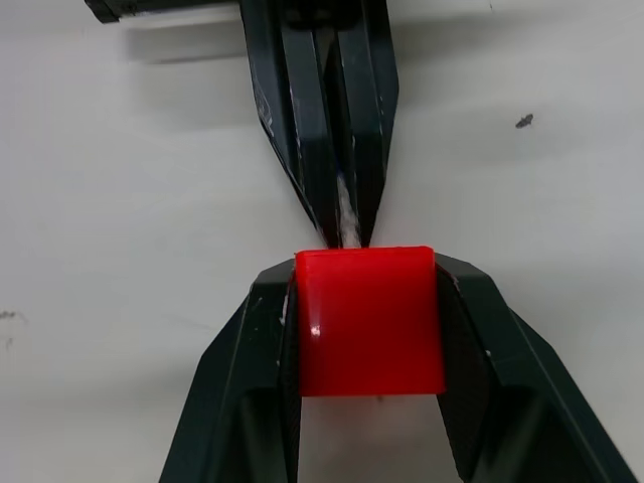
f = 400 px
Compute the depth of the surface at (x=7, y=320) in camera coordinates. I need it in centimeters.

Around 10 centimeters.

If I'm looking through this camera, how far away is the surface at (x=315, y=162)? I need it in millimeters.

Around 93 millimeters.

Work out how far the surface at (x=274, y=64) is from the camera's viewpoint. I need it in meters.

Around 0.09 meters.

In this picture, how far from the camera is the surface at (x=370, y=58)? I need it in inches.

Around 4 inches.

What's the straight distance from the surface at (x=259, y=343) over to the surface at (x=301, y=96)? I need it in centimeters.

Around 6 centimeters.

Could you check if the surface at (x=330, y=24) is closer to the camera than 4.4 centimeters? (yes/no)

No.

